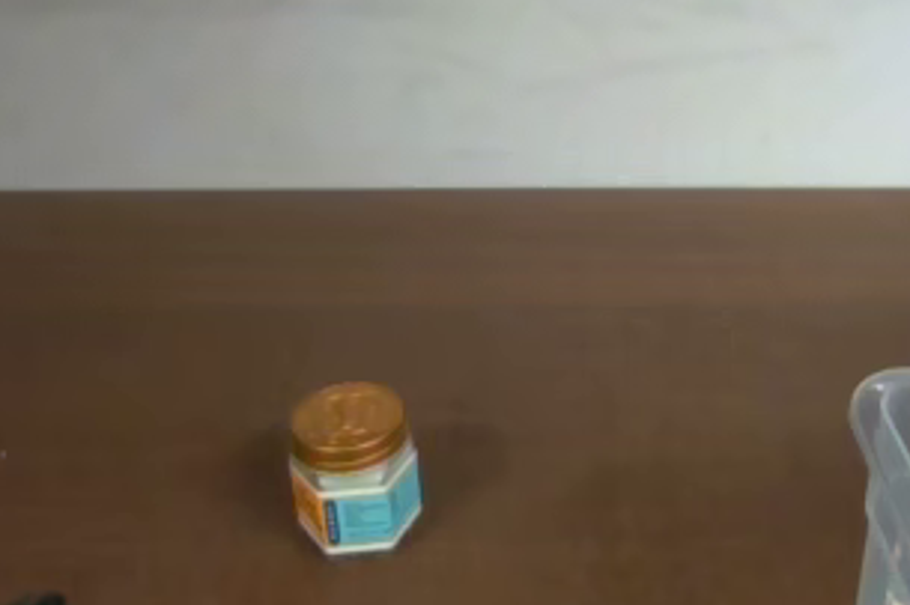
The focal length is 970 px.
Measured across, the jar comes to 1.7 inches.
